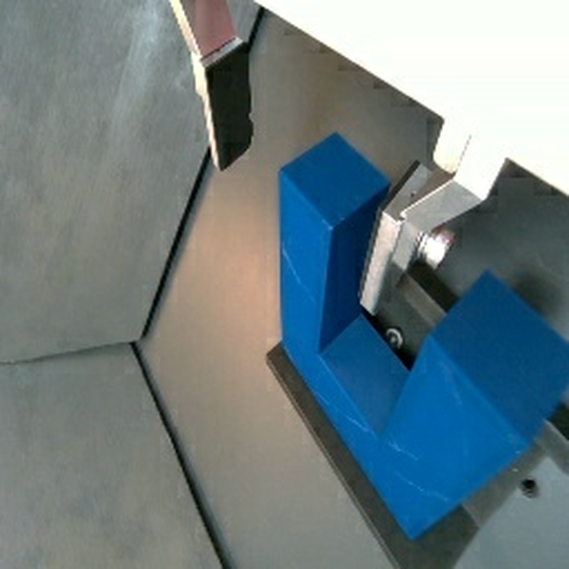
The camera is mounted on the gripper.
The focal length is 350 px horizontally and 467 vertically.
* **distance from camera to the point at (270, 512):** 0.254 meters
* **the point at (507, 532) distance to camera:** 0.162 meters
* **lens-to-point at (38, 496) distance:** 0.309 meters
